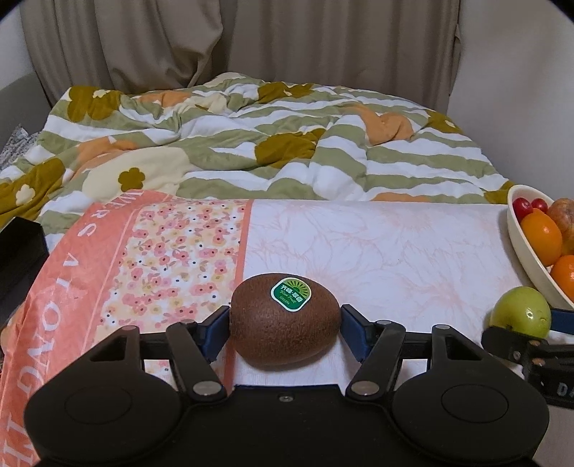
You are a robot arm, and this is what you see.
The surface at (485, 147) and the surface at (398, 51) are 63 centimetres apart.
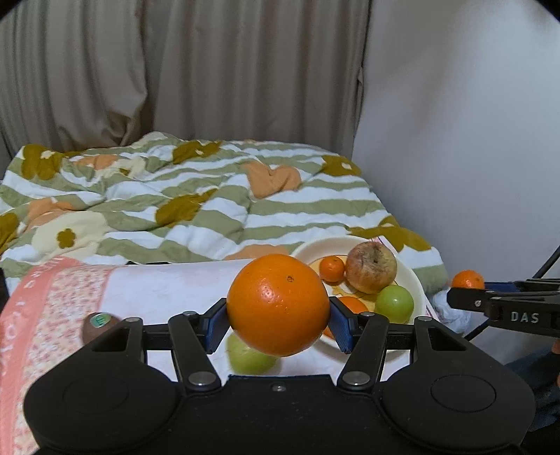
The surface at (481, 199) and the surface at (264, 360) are 76 centimetres apart.
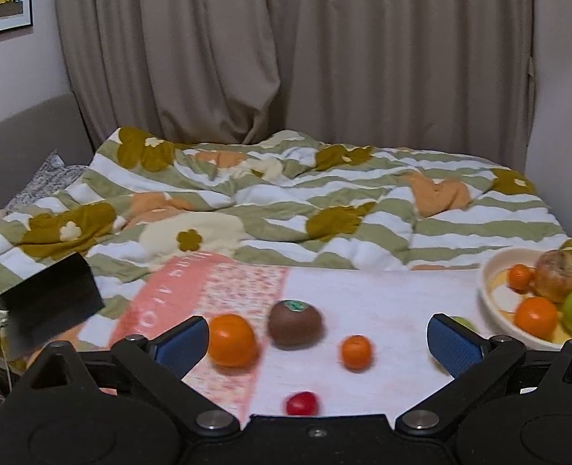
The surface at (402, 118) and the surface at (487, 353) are 148 centimetres apart.
